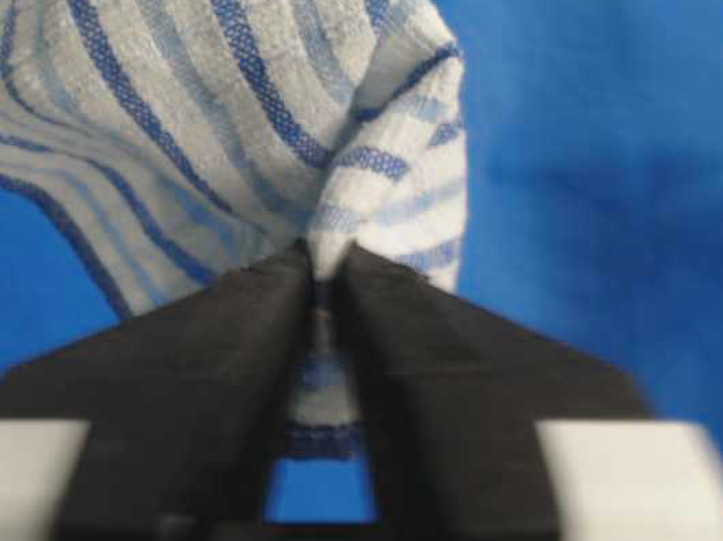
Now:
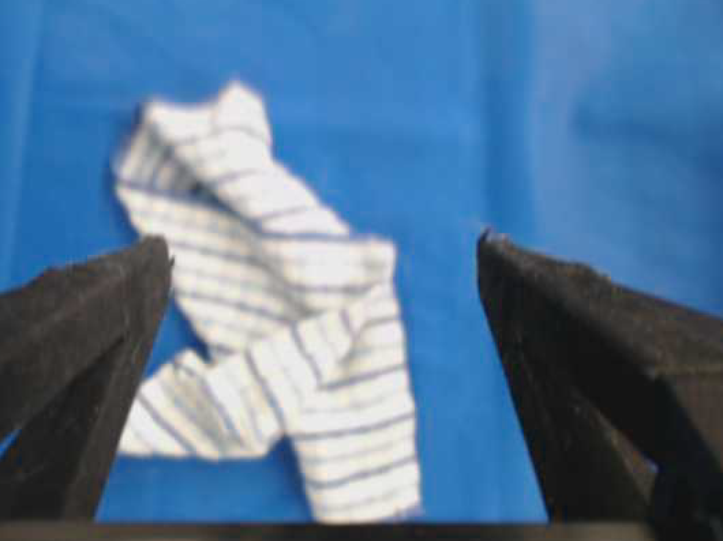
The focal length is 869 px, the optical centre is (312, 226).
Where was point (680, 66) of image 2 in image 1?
[583, 121]
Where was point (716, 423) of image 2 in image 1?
on the gripper
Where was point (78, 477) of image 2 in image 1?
on the gripper
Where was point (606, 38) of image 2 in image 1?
[516, 98]
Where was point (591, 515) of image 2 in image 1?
on the gripper
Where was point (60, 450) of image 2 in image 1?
on the gripper
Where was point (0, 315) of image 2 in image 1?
on the gripper
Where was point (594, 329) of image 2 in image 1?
on the gripper
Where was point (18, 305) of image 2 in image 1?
on the gripper
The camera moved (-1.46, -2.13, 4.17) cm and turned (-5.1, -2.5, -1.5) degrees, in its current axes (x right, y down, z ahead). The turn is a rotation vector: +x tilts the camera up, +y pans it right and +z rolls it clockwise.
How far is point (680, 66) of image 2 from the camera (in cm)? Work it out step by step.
Same point in image 1: (583, 121)
Lens distortion: small
Without the rotation = (583, 121) rotated by (5.1, 2.5, 1.5) degrees = (633, 47)
Disparity in x = 633 - 680 = -47 px
Pixels from centre = 633 - 312 = 321 px
Depth = (focal length × move right - pixels from centre × move ahead) / disparity = (869 × (-1.46) - 321 × 4.17) / (-47) = (-1268.74 - 1338.57) / (-47) = -2607.31 / (-47) = 55.5 cm
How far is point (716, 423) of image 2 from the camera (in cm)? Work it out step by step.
Same point in image 1: it moves with the camera, so can't triangulate
Estimated depth ≈ 8.8 cm
